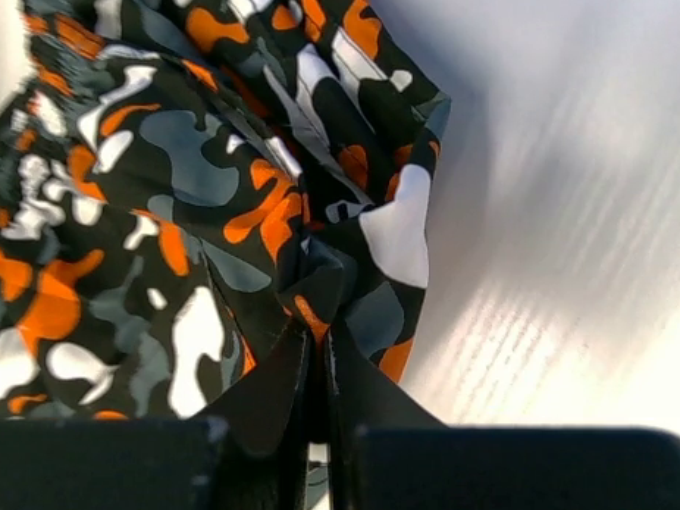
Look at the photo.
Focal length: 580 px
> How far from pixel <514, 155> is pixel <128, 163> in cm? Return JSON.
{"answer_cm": 12.5}
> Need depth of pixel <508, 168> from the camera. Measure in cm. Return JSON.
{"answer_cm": 19.2}
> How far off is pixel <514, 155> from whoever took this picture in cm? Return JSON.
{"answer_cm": 19.1}
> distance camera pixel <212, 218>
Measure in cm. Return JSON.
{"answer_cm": 16.5}
